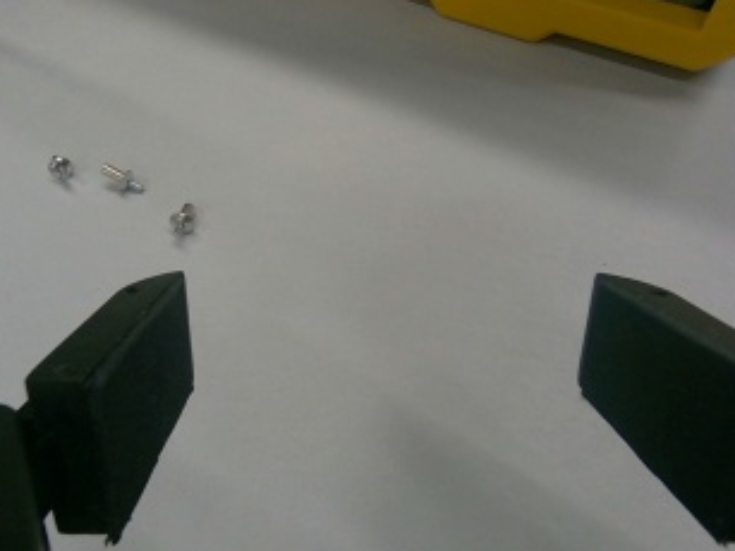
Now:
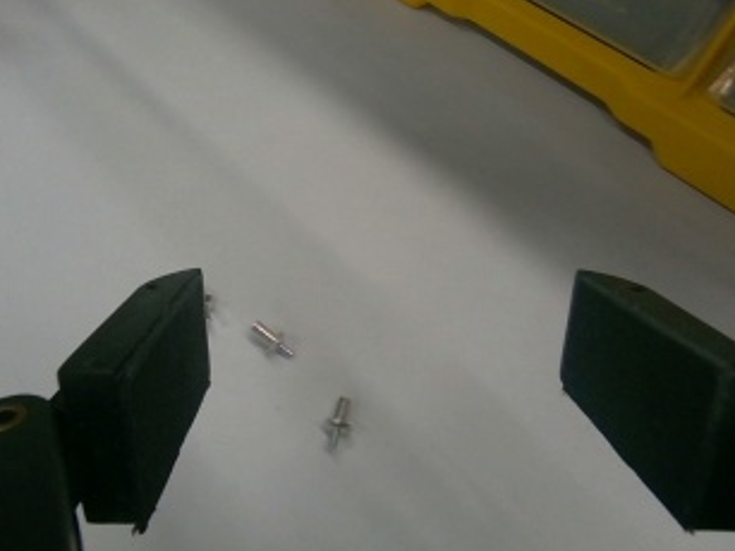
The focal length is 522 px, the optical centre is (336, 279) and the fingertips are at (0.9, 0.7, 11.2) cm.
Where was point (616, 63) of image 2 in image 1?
out of view
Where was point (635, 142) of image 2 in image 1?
[420, 6]
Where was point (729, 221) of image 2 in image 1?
[498, 41]
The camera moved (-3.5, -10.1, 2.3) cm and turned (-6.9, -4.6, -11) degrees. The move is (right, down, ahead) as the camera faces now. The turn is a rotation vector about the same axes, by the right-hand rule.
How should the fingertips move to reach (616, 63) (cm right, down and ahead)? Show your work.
Same point in image 1: out of view, so can't triangulate
Depth by eye ≈ 20.9 cm
Right of the camera = (x - centre x) · depth / focal length = (616 - 336) · 20.9 / 522 = 11.2 cm
Down from the camera = (y - centre y) · depth / focal length = (63 - 279) · 20.9 / 522 = -8.6 cm
From the fingertips = (right, down, depth) - fingertips = (11.2, -8.6, 20.9) - (0.9, 0.7, 11.2) = (10.3, -9.3, 9.7) cm
Between the fingers? no
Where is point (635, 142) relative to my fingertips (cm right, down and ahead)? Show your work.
Same point in image 1: (420, 6)
Lens distortion: small
Without the rotation = (420, 6) rotated by (6.9, 4.6, 11) degrees = (534, -59)
Shift in y = -59 - 142 = -201 px
Pixels from centre = -59 - 279 = -338 px
Depth = (focal length · move down - pixels from centre · move ahead) / shift = (522 · (-10.1) - (-338) · 2.3) / (-201) = (-5272.2 - (-777.4)) / (-201) = -4494.8 / (-201) = 22.4 cm
Right of the camera = (x - centre x) · depth / focal length = (635 - 336) · 22.4 / 522 = 12.8 cm
Down from the camera = (y - centre y) · depth / focal length = (142 - 279) · 22.4 / 522 = -5.9 cm
From the fingertips = (right, down, depth) - fingertips = (12.8, -5.9, 22.4) - (0.9, 0.7, 11.2) = (11.9, -6.6, 11.2) cm
Between the fingers? no
